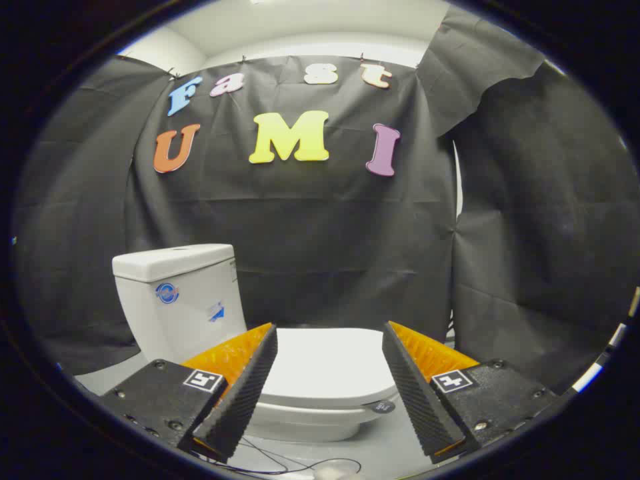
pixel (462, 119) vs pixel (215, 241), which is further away Probably pixel (215, 241).
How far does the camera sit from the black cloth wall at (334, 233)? It's roughly 106.6 centimeters from the lens.
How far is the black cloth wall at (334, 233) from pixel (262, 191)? It's about 44.0 centimeters.
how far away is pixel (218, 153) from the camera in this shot 101.2 centimeters from the camera.
